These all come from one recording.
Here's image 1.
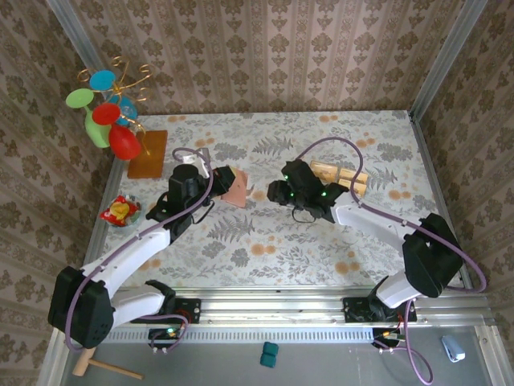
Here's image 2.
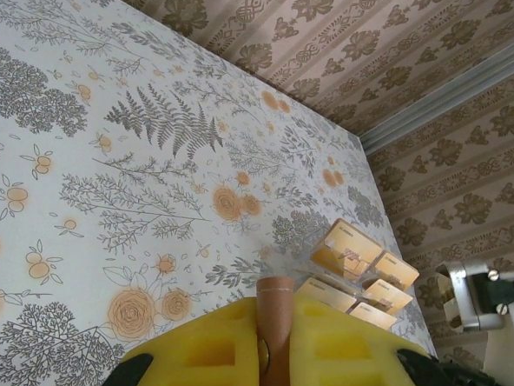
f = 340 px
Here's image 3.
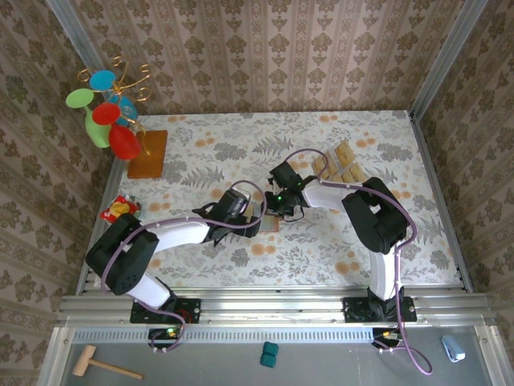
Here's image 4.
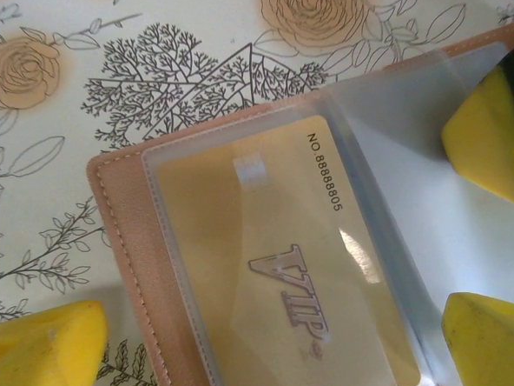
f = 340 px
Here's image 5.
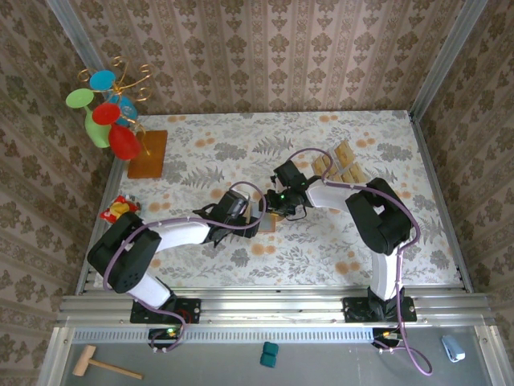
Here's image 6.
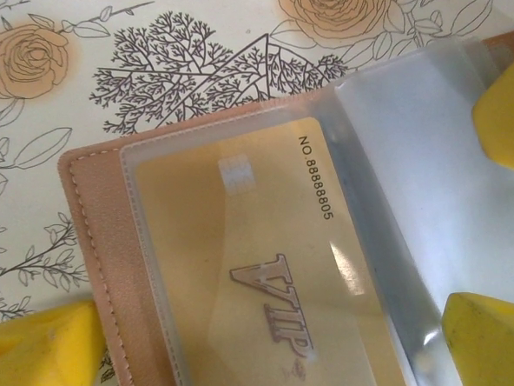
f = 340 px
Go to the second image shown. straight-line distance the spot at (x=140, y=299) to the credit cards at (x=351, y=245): 227mm.
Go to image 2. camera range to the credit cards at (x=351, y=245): 381mm.
